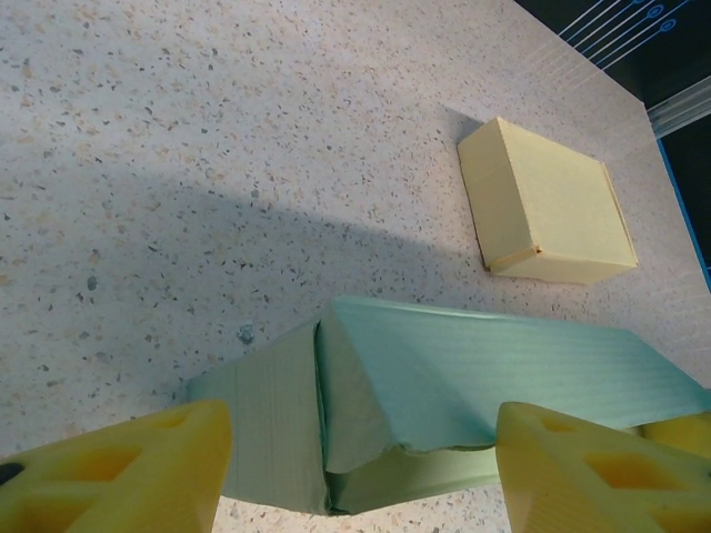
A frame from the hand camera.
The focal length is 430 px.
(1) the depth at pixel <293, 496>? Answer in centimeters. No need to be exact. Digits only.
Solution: 10
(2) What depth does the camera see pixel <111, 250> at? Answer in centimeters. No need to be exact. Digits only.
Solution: 17
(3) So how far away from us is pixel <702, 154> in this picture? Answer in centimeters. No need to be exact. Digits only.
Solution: 66
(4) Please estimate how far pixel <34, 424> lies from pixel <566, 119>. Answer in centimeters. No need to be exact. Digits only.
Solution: 53
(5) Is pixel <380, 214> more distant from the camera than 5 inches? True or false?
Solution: True.
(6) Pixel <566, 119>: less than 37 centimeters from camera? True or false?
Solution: False.
